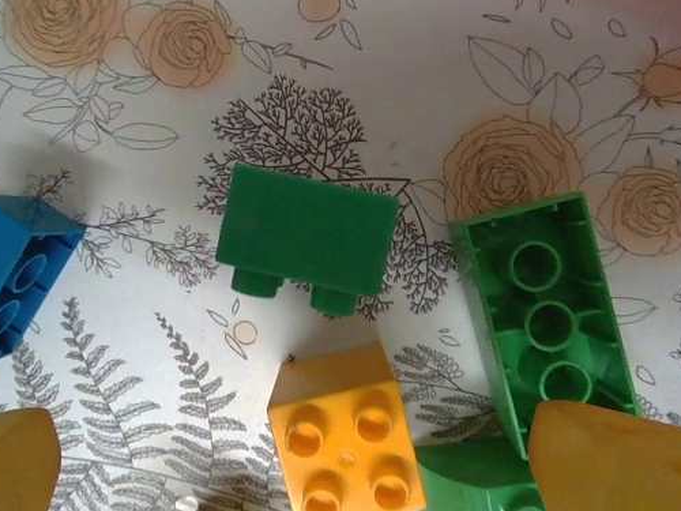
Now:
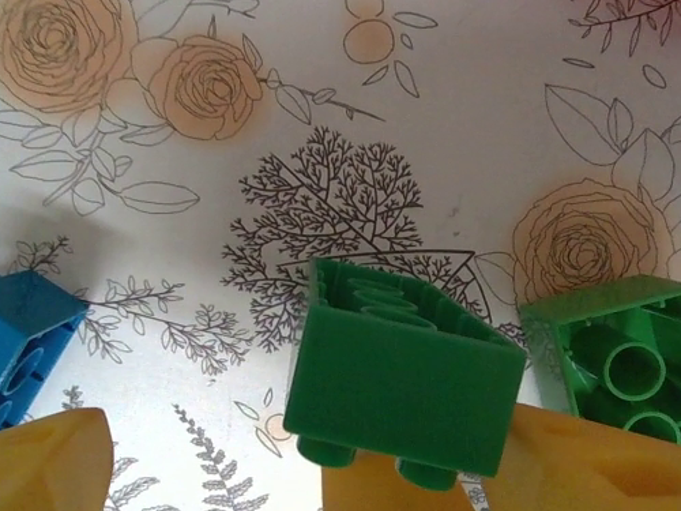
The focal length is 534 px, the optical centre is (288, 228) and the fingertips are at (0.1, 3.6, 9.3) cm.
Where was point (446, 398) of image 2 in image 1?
[337, 235]
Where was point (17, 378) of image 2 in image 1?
[23, 278]
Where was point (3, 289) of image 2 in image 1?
[13, 203]
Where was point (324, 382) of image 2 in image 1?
[244, 224]
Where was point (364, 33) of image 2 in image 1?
out of view
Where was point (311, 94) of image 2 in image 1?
[271, 48]
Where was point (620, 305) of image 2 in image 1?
[519, 208]
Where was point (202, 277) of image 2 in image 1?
[180, 203]
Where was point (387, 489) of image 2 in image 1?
[322, 363]
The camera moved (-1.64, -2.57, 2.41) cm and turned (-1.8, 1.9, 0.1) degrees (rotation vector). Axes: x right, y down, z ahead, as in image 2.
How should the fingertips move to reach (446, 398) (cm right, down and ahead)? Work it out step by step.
Same point in image 1: (337, 235)
Lens distortion: small
With the camera's turn undone = (337, 235) rotated by (1.8, -1.9, -0.1) degrees = (319, 218)
Disparity in y = 218 - 398 = -180 px
Pixels from centre = 218 - 228 = -10 px
Depth = (focal length · move down - pixels from centre · move ahead) / disparity = (534 · (-2.57) - (-10) · 2.41) / (-180) = (-1372.38 - (-24.1)) / (-180) = -1348.28 / (-180) = 7.5 cm
Right of the camera = (x - centre x) · depth / focal length = (446 - 288) · 7.5 / 534 = 2.2 cm
Down from the camera = (y - centre y) · depth / focal length = (398 - 228) · 7.5 / 534 = 2.4 cm
Offset = (right, down, depth) - fingertips = (2.2, 2.4, 7.5) - (0.1, 3.6, 9.3) = (2.1, -1.2, -1.8) cm
Between the fingers? maybe
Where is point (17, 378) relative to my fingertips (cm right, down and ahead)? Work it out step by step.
Same point in image 1: (23, 278)
Lens distortion: small
With the camera's turn undone = (23, 278) rotated by (1.8, -1.9, -0.1) degrees = (1, 262)
Disparity in y = 262 - 378 = -116 px
Pixels from centre = 262 - 228 = 34 px
Depth = (focal length · move down - pixels from centre · move ahead) / disparity = (534 · (-2.57) - 34 · 2.41) / (-116) = (-1372.38 - 81.94) / (-116) = -1454.32 / (-116) = 12.5 cm
Right of the camera = (x - centre x) · depth / focal length = (17 - 288) · 12.5 / 534 = -6.3 cm
Down from the camera = (y - centre y) · depth / focal length = (378 - 228) · 12.5 / 534 = 3.5 cm
Offset = (right, down, depth) - fingertips = (-6.3, 3.5, 12.5) - (0.1, 3.6, 9.3) = (-6.4, -0.1, 3.2) cm
Between the fingers? no
